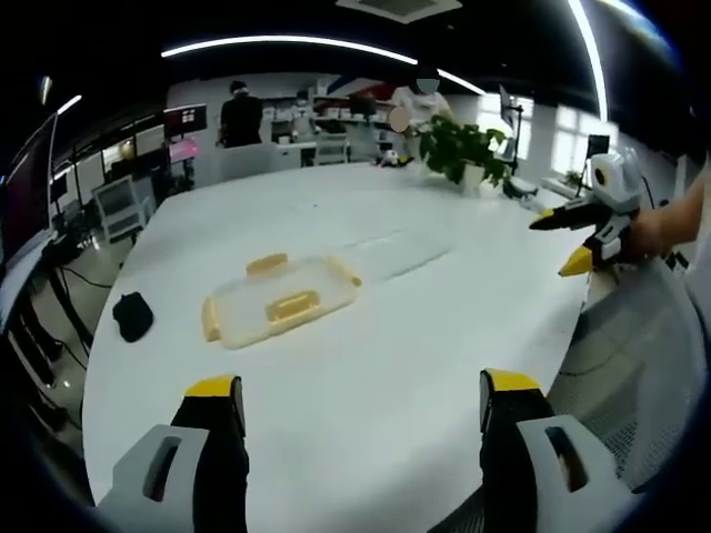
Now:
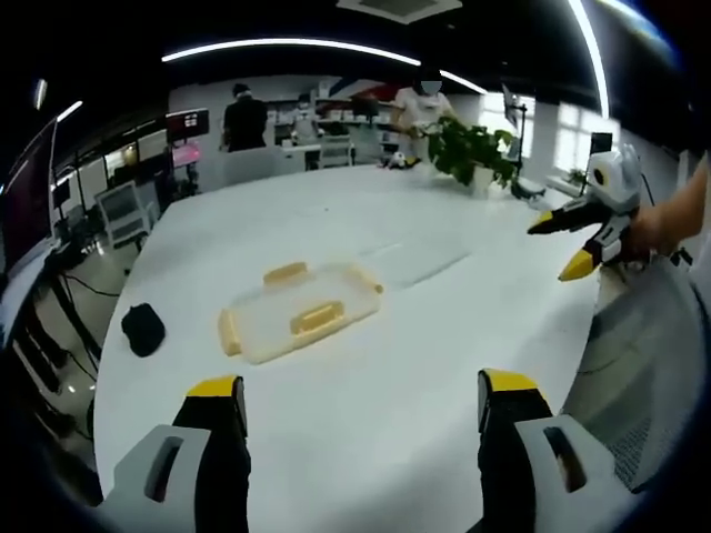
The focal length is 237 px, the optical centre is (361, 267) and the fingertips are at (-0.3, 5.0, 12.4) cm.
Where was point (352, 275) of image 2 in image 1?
[332, 268]
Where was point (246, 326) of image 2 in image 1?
[227, 314]
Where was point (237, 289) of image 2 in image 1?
[221, 279]
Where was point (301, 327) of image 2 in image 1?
[276, 314]
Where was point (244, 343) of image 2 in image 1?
[224, 330]
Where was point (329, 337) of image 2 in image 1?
[304, 325]
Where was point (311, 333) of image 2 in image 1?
[286, 321]
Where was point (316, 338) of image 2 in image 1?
[291, 325]
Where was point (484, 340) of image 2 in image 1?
[469, 335]
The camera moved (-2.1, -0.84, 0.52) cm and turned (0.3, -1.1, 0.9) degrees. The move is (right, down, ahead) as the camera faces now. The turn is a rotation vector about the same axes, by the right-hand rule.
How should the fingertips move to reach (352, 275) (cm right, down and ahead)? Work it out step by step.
Same point in image 1: (332, 268)
Lens distortion: small
With the camera's turn undone = (332, 268) rotated by (-0.3, 1.1, -0.9) degrees = (337, 270)
Shift in x = 337 - 352 = -15 px
Pixels from centre = 337 - 361 = -24 px
Depth = (focal length * move right - pixels from centre * move ahead) / shift = (237 * (-2.1) - (-24) * 0.52) / (-15) = (-497.7 - (-12.48)) / (-15) = -485.22 / (-15) = 32.3 cm
Right of the camera = (x - centre x) * depth / focal length = (352 - 361) * 32.3 / 237 = -1.2 cm
Down from the camera = (y - centre y) * depth / focal length = (275 - 267) * 32.3 / 237 = 1.1 cm
Offset = (right, down, depth) - fingertips = (-1.2, 1.1, 32.3) - (-0.3, 5.0, 12.4) = (-0.9, -3.9, 19.9) cm
Between the fingers? no
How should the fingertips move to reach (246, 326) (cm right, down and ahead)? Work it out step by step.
Same point in image 1: (227, 314)
Lens distortion: too large to triangulate
Depth by eye ~ 24.6 cm
Right of the camera ~ -13.4 cm
Down from the camera ~ 6.9 cm
Offset = (right, down, depth) - fingertips = (-13.4, 6.9, 24.6) - (-0.3, 5.0, 12.4) = (-13.1, 1.9, 12.2) cm
Between the fingers? no
